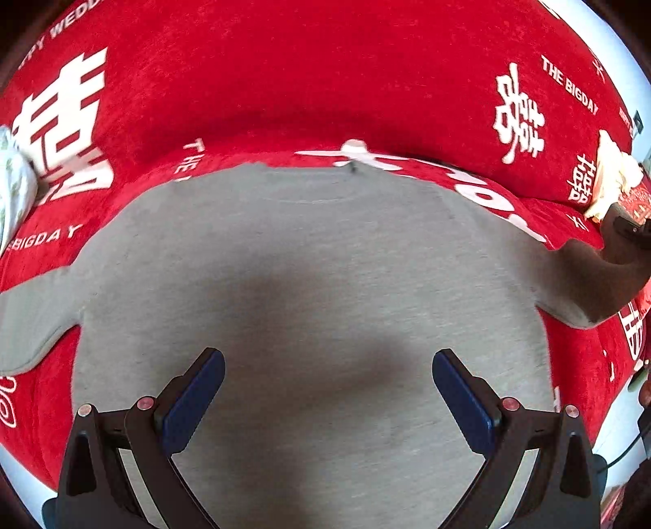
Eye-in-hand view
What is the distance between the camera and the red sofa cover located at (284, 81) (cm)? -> The depth is 24.6 cm.
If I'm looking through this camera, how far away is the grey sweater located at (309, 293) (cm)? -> That's 18.0 cm.
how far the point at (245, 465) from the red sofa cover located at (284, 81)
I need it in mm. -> My estimate is 385 mm.
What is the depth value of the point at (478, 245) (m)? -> Around 0.236 m.
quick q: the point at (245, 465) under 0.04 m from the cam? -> No.
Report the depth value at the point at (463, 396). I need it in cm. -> Somewhere near 7.6 cm.
